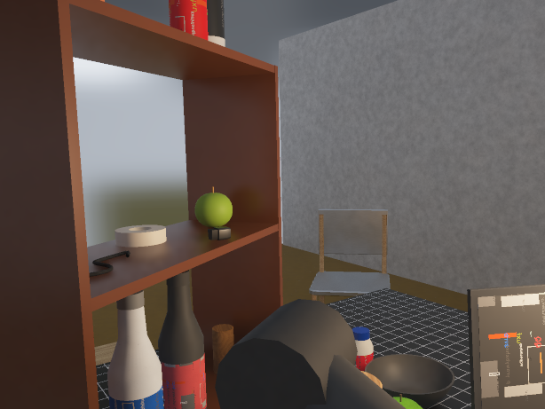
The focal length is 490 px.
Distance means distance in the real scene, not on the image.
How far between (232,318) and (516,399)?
485mm

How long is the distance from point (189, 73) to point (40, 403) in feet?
1.715

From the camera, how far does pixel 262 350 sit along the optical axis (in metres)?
0.331

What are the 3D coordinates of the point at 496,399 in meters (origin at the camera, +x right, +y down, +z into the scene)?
(0.269, 0.235, 0.575)

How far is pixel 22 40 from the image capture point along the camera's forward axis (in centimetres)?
41.8

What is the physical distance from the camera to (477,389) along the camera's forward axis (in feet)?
1.881

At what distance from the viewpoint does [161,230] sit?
68.6 centimetres

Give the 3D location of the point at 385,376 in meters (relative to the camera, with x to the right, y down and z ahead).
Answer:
(0.190, 0.289, 0.811)

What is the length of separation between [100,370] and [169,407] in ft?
1.073

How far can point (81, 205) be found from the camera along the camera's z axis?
16.76 inches

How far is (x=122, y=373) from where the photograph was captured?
1.799ft

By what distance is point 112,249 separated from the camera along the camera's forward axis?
65.2 cm

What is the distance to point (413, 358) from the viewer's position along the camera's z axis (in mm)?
823

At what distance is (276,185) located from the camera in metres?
0.827

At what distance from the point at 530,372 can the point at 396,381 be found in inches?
10.59

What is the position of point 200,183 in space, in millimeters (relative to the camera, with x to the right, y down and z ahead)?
(-129, -38, 885)
